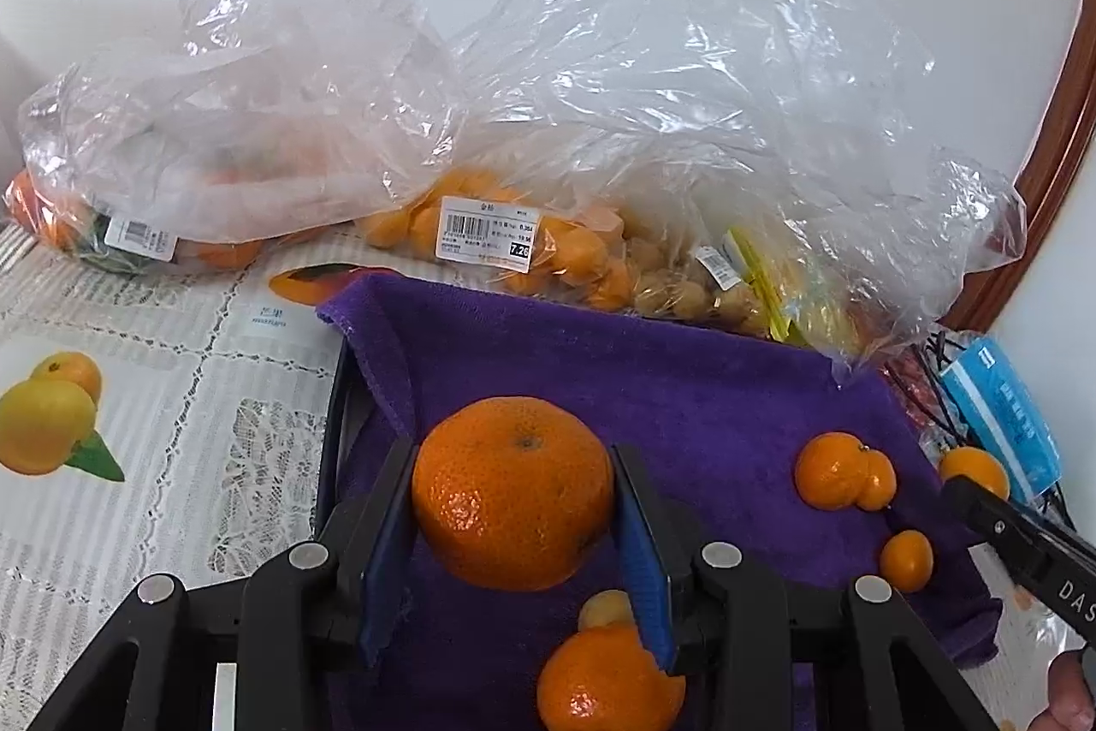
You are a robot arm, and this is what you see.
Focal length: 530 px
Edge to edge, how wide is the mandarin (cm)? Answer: 4.0 cm
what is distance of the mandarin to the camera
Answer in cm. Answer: 9.3 cm
